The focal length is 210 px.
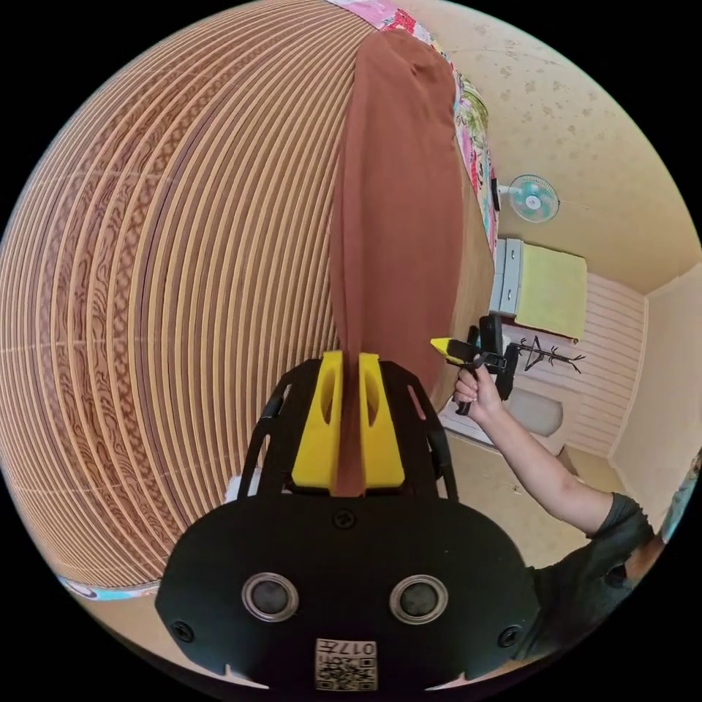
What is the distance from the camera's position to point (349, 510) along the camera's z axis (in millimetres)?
48

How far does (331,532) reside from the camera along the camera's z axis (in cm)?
4.2
